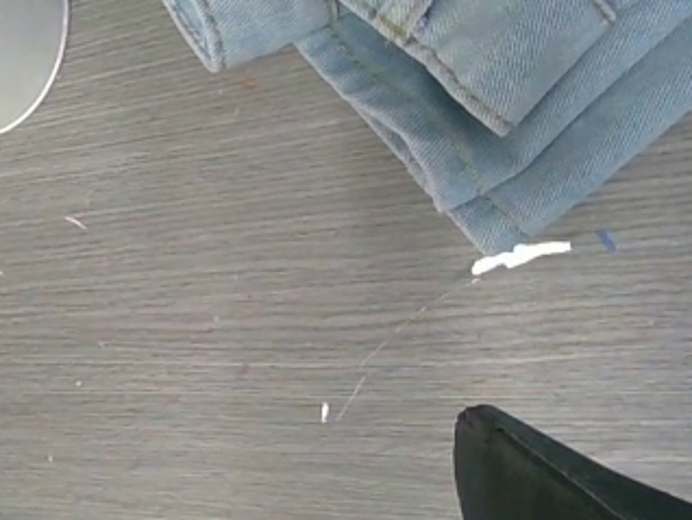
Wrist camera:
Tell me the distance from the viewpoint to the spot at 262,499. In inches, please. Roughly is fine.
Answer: Roughly 13 in
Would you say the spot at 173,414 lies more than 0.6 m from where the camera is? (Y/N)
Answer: N
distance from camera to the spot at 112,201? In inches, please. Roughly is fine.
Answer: Roughly 13 in
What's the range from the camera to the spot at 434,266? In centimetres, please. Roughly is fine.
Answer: Roughly 29 cm
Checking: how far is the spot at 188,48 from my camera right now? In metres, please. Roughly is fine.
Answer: Roughly 0.30 m
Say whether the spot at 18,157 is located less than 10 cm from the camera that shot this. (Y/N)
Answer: N
